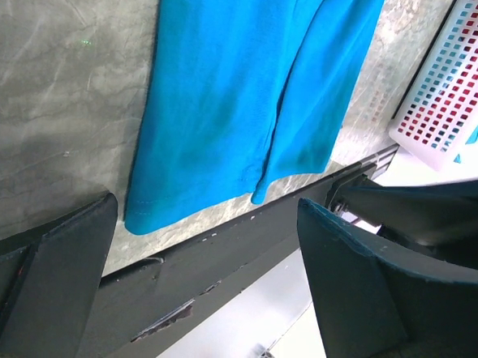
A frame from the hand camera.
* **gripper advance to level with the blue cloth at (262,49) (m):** 0.077
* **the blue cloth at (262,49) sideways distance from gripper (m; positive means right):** +0.029
